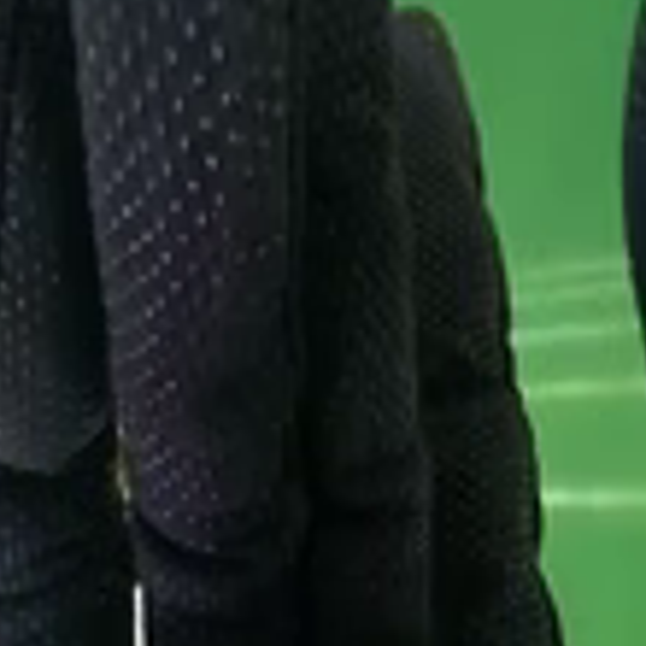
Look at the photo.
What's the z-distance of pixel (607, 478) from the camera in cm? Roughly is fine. 115 centimetres.
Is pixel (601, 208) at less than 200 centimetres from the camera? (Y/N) Y.
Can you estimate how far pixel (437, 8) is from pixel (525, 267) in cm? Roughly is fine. 29 centimetres.
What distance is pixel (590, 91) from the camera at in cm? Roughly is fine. 110 centimetres.
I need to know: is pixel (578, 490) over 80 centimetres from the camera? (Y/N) Y.
